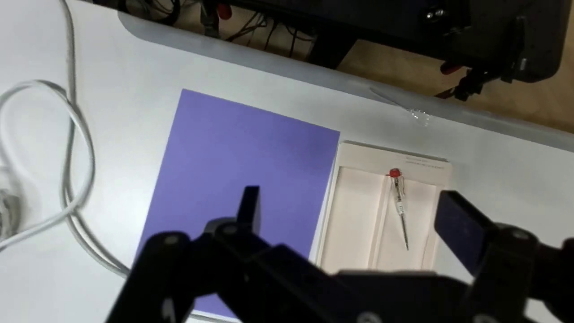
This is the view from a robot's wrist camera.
Input: distance camera the tray at column 372, row 156
Use m. Answer in JSON.
Output: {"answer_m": 0.506}
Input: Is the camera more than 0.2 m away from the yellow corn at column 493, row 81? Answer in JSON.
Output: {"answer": null}
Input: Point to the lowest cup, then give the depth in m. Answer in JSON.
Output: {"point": null, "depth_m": null}
Input: Is the screwdriver more distant from the camera than 0.9 m? Answer in JSON.
Output: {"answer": false}
Input: Nearer to camera: pixel column 386, row 50, or pixel column 522, row 27? Answer in JSON.
Output: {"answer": "pixel column 522, row 27"}
Input: Pixel column 79, row 14 closer than pixel column 537, row 85? Answer in JSON.
Output: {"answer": true}
